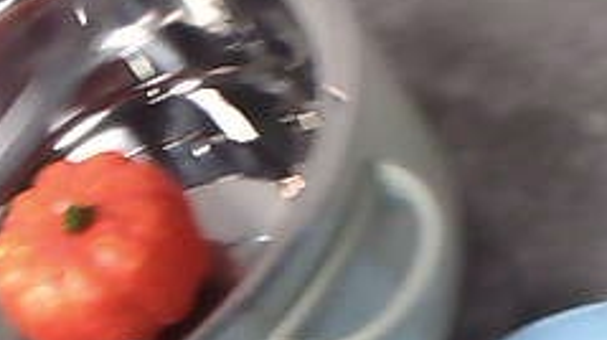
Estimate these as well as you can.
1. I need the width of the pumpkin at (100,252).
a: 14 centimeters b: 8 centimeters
b
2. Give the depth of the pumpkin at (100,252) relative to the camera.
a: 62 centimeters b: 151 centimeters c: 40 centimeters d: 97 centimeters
c
